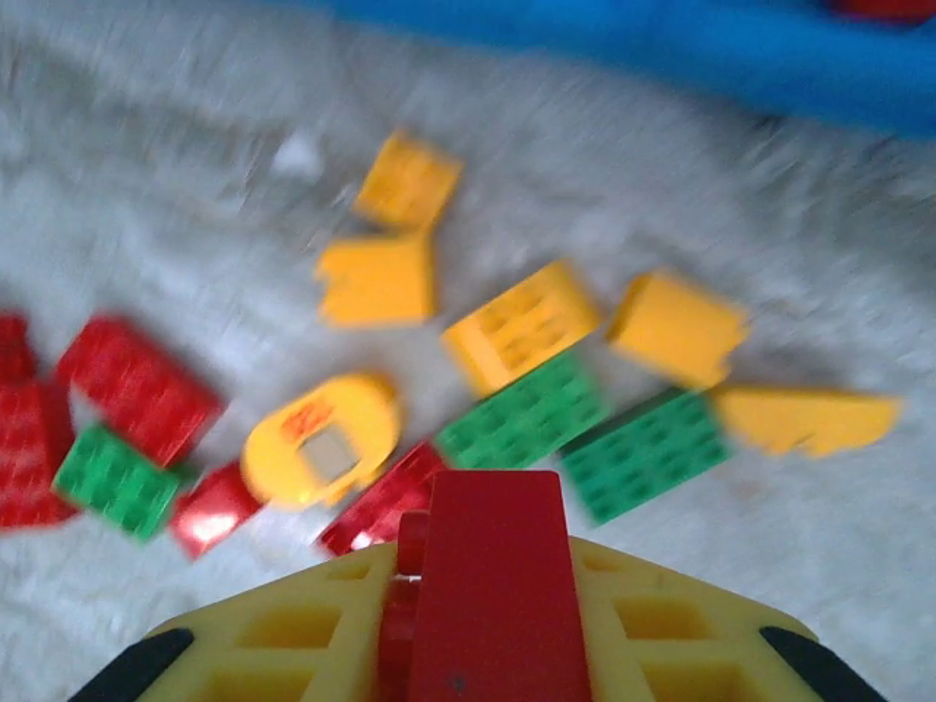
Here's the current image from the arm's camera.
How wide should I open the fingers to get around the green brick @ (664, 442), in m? 0.034
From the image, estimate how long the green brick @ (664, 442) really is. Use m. 0.060
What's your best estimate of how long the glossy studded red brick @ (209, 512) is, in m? 0.035
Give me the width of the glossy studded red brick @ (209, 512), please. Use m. 0.022
